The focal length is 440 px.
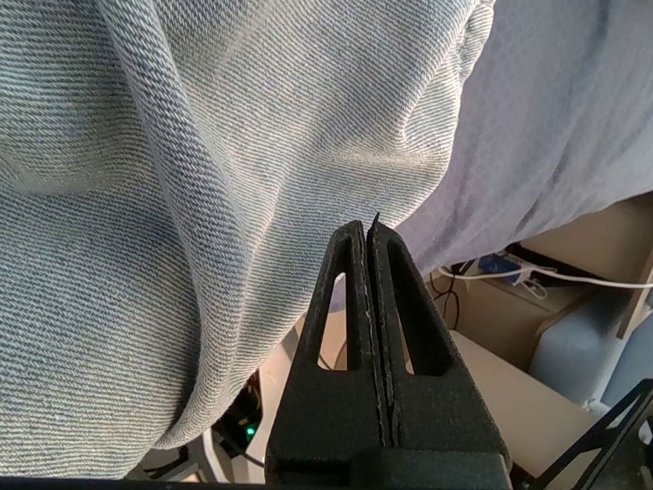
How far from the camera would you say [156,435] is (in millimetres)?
136

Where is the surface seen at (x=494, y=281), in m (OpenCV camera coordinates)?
(0.607, 0.134, 1.599)

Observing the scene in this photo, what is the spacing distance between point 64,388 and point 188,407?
0.126ft

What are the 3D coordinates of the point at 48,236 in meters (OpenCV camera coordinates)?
(-0.070, -0.002, 0.110)

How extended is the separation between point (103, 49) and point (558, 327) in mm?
1666

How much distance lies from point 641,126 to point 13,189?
52.2 cm

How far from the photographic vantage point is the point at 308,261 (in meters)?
0.16

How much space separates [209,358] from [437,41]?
0.12 m

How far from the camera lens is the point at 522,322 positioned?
5.121 ft

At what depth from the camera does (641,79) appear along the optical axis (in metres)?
0.39

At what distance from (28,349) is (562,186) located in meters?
0.39

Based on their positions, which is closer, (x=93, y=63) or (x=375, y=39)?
(x=93, y=63)

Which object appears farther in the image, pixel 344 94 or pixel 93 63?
pixel 344 94

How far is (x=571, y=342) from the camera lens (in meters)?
1.49

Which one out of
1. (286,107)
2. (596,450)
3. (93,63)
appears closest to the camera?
(93,63)

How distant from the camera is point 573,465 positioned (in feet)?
1.43

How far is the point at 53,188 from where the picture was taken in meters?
0.11

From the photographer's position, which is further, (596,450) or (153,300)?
(596,450)

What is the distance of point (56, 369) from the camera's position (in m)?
0.11

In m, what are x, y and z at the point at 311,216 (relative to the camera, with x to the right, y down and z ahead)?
(-0.006, -0.010, 0.160)

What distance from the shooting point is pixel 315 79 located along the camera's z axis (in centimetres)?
13.6

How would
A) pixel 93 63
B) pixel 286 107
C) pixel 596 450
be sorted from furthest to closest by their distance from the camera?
pixel 596 450, pixel 286 107, pixel 93 63

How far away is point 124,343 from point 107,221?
0.04 m
